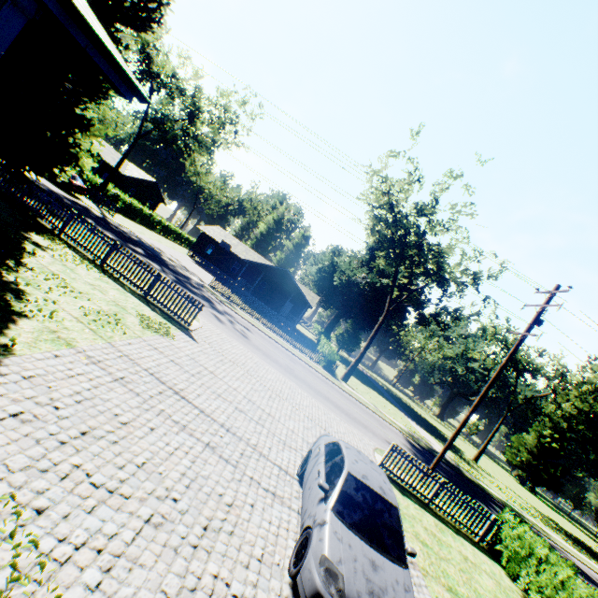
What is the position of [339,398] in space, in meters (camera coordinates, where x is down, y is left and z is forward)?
(6.99, -2.86, 21.02)

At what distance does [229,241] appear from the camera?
47875 millimetres

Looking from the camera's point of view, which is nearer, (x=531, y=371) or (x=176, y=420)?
(x=176, y=420)

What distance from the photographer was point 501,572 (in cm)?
1105

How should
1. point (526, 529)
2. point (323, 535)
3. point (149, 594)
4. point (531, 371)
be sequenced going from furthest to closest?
point (531, 371) → point (526, 529) → point (323, 535) → point (149, 594)

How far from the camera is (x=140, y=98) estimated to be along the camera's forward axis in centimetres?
266

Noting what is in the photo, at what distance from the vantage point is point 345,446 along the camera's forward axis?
7.25 meters

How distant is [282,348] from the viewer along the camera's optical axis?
2458 centimetres

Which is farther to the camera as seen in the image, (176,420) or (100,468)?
(176,420)

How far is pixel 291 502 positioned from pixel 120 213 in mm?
41996

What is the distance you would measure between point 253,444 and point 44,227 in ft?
43.4

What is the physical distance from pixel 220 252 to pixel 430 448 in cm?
3705

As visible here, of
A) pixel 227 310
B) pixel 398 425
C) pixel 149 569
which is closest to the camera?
pixel 149 569

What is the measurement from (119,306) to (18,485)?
793 cm

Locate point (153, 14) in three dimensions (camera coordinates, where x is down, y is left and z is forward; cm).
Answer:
(-1364, 697, 1434)

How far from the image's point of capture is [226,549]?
4.64 meters

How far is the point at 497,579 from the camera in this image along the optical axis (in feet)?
33.6

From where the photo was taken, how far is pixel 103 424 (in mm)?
5316

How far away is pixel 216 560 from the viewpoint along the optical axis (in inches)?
172

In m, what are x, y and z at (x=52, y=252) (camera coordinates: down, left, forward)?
(-1.74, 9.24, 11.22)

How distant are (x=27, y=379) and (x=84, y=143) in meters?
15.6

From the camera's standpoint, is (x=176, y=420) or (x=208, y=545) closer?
(x=208, y=545)

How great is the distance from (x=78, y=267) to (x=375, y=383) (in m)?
51.3
